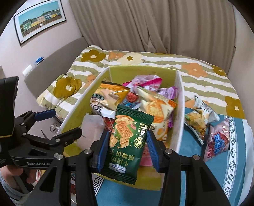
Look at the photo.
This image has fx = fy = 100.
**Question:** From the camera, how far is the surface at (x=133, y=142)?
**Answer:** The surface at (x=133, y=142) has a depth from the camera of 11.0 cm.

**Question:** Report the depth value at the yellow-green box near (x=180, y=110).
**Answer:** From the lens, the yellow-green box near (x=180, y=110) is about 18.0 cm away.

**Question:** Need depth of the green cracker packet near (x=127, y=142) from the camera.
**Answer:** The scene depth at the green cracker packet near (x=127, y=142) is 11.0 cm.

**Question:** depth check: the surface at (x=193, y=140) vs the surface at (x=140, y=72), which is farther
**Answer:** Measured from the camera, the farther of the surface at (x=193, y=140) and the surface at (x=140, y=72) is the surface at (x=140, y=72).

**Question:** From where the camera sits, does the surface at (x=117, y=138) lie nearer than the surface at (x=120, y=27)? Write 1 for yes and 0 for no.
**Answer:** 1

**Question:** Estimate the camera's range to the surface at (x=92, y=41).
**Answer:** The range from the camera to the surface at (x=92, y=41) is 119.8 cm.

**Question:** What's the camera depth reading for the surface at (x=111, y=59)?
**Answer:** Relative to the camera, the surface at (x=111, y=59) sits at a depth of 102.0 cm.

